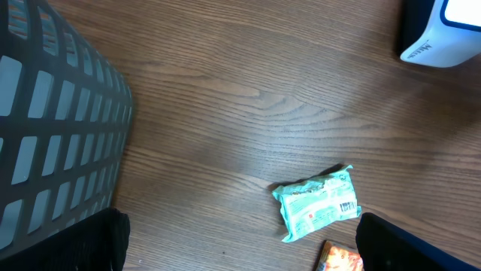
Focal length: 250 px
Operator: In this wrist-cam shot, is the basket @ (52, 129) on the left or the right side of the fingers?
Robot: That's left.
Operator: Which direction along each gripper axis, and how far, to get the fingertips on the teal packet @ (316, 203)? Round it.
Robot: It's 10 centimetres to the right, 16 centimetres down and 19 centimetres forward in the gripper's frame.
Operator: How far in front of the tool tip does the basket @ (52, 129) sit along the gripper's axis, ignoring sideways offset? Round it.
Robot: Estimated 6 centimetres.
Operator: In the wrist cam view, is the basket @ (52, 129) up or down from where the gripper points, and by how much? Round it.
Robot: Nudge it 1 centimetre up.
